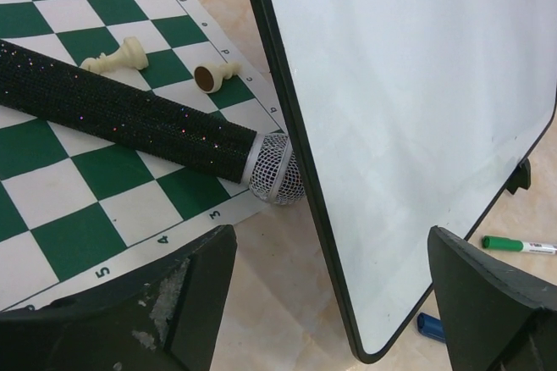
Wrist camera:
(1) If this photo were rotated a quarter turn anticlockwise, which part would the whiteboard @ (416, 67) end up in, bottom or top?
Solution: Top.
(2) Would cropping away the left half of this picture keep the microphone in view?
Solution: No.
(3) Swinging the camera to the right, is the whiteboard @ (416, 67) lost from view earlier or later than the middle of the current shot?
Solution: Later.
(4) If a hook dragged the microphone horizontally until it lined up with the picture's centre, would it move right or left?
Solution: Right.
